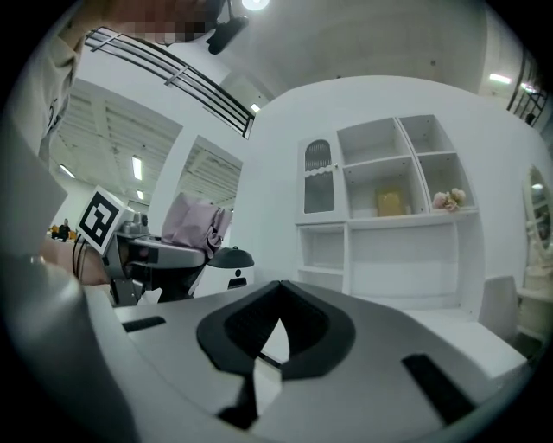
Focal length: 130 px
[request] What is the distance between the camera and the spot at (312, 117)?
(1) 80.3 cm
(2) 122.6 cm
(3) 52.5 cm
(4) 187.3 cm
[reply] (2)
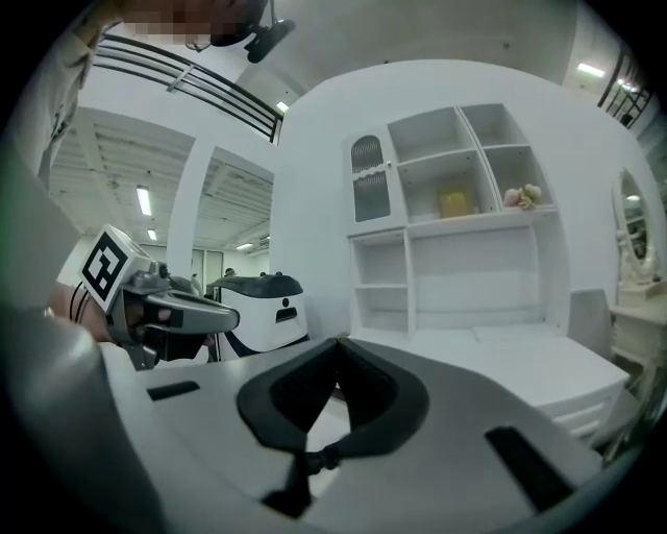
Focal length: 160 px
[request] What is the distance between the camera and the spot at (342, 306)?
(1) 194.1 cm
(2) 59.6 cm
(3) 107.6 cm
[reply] (3)
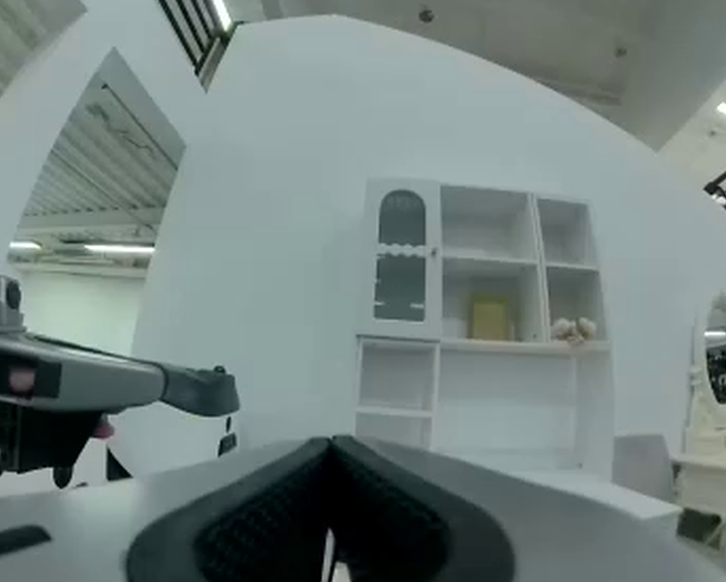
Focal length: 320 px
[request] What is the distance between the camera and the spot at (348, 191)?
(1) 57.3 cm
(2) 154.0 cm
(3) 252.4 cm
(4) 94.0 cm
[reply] (2)
